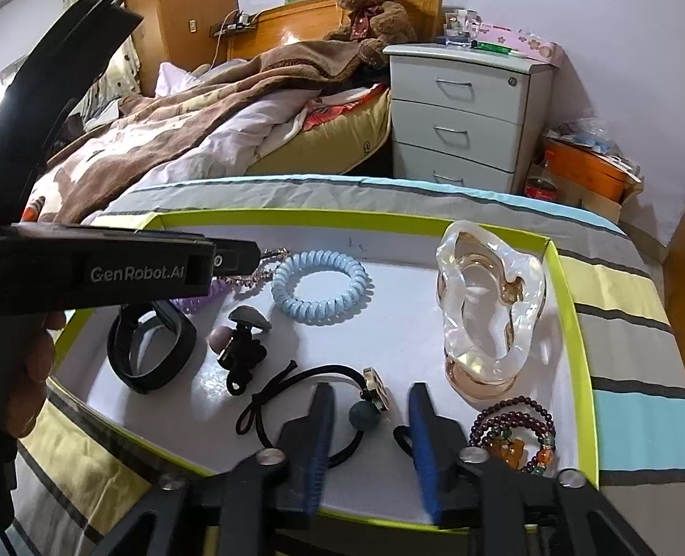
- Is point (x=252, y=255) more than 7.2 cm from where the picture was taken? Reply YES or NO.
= YES
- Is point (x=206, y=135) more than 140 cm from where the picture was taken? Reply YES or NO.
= NO
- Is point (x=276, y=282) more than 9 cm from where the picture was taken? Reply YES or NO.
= YES
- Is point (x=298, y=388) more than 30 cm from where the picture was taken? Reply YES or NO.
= NO
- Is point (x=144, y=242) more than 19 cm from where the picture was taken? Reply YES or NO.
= NO
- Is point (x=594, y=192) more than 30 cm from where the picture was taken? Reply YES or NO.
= YES
